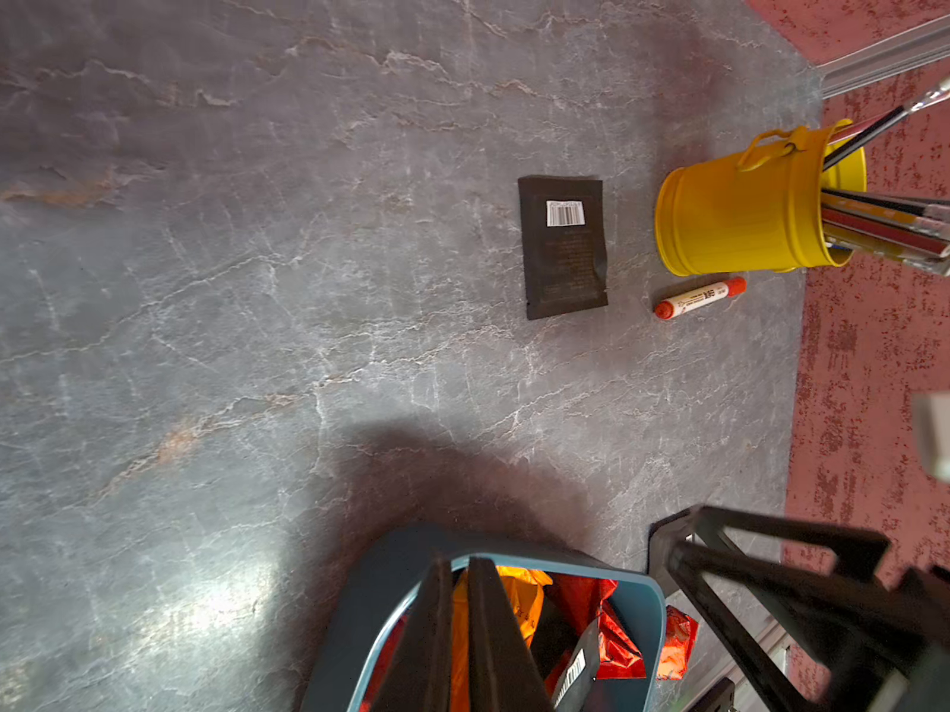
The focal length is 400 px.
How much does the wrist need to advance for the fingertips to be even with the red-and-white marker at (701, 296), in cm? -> 29.8 cm.
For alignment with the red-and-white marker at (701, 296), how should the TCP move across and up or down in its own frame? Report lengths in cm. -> 22.8 cm right; 3.8 cm down.
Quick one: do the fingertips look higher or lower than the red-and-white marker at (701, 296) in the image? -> Lower.
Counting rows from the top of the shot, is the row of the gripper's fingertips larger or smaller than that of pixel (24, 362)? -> Larger.
